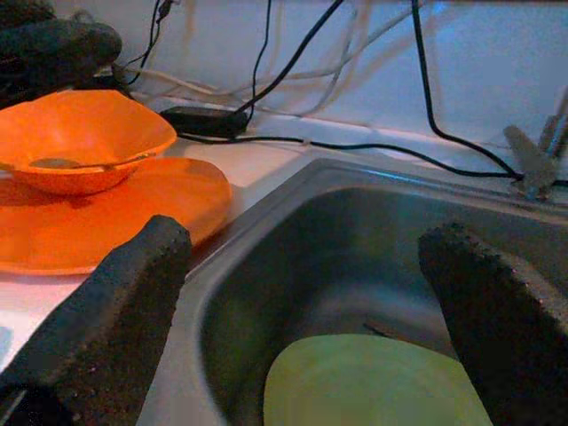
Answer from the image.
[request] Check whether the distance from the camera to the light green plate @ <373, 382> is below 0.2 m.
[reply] no
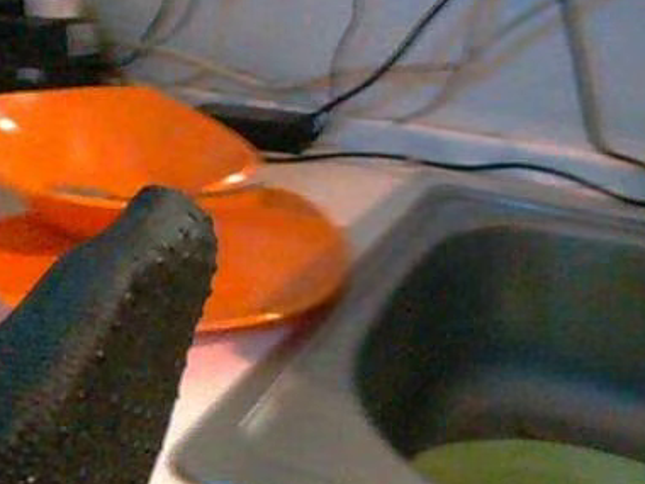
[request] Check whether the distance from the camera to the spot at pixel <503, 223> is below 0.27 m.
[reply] no
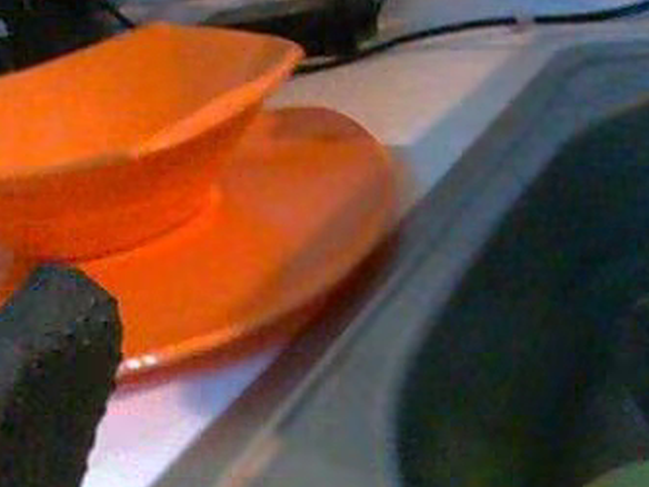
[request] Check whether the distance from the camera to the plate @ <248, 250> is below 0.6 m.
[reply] yes
